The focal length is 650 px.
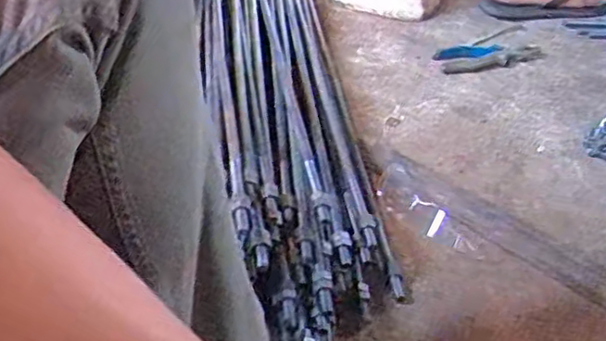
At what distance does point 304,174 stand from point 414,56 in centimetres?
43.6

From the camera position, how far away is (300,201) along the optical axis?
0.690 metres

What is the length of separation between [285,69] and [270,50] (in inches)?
1.90

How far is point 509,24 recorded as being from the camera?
3.819ft

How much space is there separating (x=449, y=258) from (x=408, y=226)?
2.50 inches

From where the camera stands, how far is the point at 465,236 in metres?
0.755

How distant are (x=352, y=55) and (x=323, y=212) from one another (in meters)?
0.481

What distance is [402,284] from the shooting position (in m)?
0.694

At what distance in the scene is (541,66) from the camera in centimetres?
104.7

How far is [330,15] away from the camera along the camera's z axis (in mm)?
1191

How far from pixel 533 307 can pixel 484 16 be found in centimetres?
65.2

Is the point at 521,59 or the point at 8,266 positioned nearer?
the point at 8,266

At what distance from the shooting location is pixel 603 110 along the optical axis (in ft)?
3.156

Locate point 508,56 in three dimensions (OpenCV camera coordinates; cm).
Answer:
(33.6, -18.6, 105.9)

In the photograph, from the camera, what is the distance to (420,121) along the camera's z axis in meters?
0.951

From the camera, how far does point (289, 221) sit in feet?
2.217

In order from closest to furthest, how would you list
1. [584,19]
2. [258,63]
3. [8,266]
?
[8,266]
[258,63]
[584,19]

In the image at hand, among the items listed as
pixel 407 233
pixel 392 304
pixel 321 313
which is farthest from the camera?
pixel 407 233

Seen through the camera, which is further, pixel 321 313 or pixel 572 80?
pixel 572 80

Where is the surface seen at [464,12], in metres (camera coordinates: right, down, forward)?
(0.297, -0.290, 1.186)

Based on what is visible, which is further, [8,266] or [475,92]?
[475,92]

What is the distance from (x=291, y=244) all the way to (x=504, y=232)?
0.271 metres

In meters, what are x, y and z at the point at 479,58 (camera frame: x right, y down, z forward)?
(0.289, -0.183, 1.058)
